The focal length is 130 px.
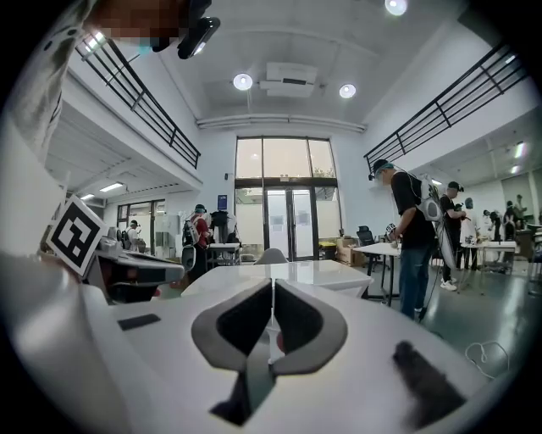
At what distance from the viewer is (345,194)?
3.91m

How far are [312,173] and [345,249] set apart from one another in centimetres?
270.3

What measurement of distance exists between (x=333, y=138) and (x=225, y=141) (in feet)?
12.88

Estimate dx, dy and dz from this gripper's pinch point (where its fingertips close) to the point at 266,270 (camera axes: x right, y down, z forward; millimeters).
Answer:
(-59, 399, 955)

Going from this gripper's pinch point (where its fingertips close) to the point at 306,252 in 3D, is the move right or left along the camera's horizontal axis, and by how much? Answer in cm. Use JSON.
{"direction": "right", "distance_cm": 108.3}

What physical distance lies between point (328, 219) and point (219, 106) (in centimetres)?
542.5

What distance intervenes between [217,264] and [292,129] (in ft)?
16.34

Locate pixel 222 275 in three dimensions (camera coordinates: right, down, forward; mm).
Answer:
(-407, 453, 923)

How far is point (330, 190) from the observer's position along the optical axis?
4251 mm

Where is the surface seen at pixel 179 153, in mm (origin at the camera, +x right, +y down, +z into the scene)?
(-2440, -1665, 2652)

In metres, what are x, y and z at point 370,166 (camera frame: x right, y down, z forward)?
(3.565, -1.921, 3.894)

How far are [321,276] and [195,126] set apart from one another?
5.30 metres

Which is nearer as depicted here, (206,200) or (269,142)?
(206,200)

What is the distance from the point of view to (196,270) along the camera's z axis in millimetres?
2285

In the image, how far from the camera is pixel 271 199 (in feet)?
13.54

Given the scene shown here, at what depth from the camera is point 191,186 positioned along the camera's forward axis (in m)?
3.31

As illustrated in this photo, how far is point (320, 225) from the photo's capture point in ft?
13.55

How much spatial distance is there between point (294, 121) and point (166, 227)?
17.742 feet

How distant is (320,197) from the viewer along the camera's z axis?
4.21 m

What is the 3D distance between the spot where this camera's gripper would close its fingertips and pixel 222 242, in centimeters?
345.4

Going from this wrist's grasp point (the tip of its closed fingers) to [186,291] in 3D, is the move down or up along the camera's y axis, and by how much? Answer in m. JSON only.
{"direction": "down", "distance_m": 0.382}

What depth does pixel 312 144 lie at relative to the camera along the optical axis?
171.12 inches

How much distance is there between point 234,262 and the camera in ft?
10.04

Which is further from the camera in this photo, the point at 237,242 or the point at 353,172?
the point at 353,172
